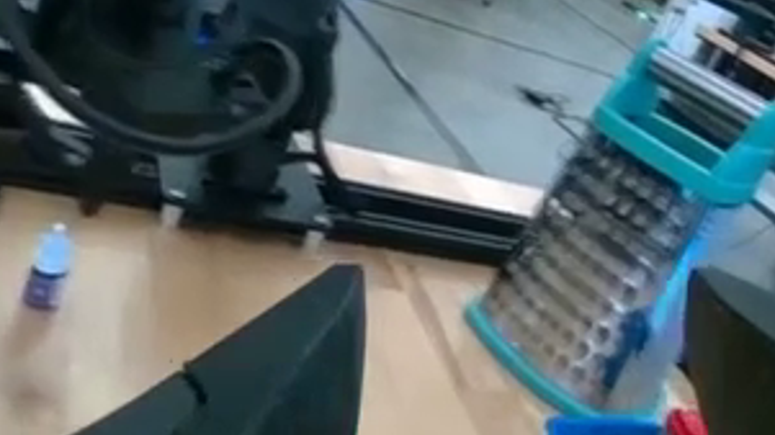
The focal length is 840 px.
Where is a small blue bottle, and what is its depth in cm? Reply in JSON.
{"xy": [52, 261], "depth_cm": 45.1}
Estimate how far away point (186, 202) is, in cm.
58.2
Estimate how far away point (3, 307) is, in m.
0.446
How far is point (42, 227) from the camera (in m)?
0.523
